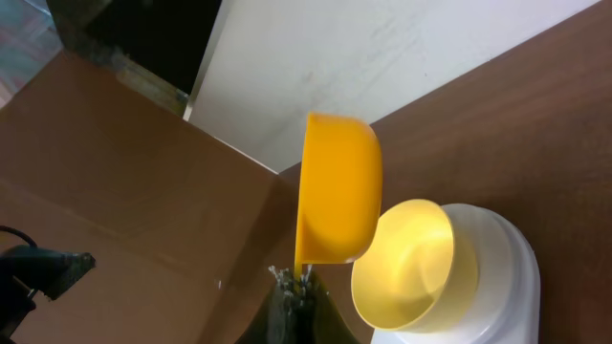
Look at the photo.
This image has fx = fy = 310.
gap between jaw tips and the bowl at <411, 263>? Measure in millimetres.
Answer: 252 millimetres.
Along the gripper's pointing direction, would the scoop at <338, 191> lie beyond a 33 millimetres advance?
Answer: No.
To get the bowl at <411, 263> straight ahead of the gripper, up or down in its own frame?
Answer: Down.
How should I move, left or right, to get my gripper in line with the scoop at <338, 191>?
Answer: Right.
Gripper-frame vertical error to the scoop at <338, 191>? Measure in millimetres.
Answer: Up: 21 millimetres.
